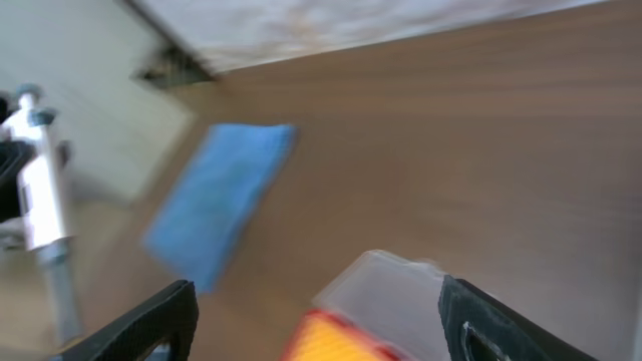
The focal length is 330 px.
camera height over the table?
30.8 cm
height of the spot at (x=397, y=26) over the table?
2.1 cm
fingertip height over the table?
22.9 cm
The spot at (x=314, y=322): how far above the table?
6.0 cm
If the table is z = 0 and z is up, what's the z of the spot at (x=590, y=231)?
0.0 cm
